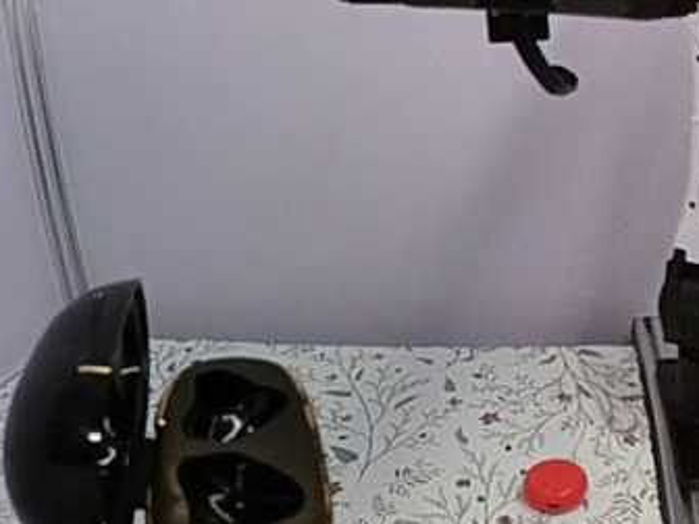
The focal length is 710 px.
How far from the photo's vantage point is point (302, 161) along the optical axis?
808mm

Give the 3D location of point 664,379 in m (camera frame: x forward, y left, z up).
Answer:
(0.621, -0.298, -0.111)

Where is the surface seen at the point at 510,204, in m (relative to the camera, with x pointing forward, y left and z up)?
(0.762, -0.176, 0.061)

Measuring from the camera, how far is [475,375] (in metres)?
0.705

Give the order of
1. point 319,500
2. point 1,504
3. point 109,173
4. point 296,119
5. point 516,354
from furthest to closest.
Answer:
1. point 109,173
2. point 296,119
3. point 516,354
4. point 1,504
5. point 319,500

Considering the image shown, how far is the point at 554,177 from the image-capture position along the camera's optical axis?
740 millimetres

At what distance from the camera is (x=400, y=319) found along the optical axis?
842 mm

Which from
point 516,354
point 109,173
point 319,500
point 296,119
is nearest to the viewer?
point 319,500

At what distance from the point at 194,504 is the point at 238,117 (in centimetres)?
76.6

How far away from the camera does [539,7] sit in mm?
147

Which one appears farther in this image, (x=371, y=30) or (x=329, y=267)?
(x=329, y=267)

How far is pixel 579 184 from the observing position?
28.92 inches

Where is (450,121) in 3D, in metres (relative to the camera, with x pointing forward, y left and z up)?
(0.749, -0.110, 0.149)

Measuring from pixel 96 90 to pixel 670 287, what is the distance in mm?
704

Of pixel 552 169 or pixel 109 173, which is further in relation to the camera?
pixel 109 173

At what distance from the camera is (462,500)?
1.702 feet

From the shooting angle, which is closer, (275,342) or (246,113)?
(246,113)

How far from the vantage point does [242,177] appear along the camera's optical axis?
836 mm

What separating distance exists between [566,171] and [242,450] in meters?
0.703

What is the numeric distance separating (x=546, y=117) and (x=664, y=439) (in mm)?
349

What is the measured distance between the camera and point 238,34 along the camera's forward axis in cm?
77.6

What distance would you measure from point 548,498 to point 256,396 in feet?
1.464

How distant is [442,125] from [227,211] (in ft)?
0.925
